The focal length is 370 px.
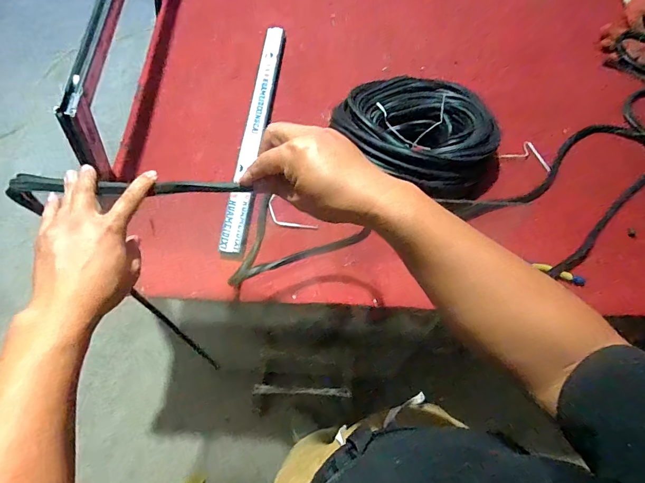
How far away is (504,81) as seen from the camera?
4.524 ft

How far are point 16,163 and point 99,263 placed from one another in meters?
2.33

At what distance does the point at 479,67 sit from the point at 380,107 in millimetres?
836

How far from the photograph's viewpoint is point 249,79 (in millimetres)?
980

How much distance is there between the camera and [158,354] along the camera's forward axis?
1.54 metres

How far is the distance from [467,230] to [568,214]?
1177 mm

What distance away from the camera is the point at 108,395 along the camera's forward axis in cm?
149.7

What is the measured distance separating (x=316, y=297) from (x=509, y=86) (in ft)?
3.74

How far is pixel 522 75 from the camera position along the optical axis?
1.30 metres

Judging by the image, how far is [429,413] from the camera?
0.68 metres

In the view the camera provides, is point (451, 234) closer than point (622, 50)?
Yes

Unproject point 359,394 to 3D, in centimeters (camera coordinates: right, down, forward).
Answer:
(14.0, 58.6, 141.1)

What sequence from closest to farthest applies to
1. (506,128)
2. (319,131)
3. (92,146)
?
(319,131)
(92,146)
(506,128)

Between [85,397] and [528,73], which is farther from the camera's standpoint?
[85,397]

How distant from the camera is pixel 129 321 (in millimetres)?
1557

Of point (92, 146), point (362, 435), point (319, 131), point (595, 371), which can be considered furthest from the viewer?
point (92, 146)

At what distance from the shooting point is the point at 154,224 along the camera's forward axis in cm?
83.1

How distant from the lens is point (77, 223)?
40.1cm

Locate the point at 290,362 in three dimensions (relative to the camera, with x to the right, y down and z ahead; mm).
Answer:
(-128, 484, 1475)

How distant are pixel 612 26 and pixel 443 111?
679 mm

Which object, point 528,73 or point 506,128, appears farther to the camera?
point 506,128

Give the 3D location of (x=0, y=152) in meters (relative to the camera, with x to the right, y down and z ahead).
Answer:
(-1.793, -0.499, 2.058)

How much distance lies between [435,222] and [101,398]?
1.64 meters
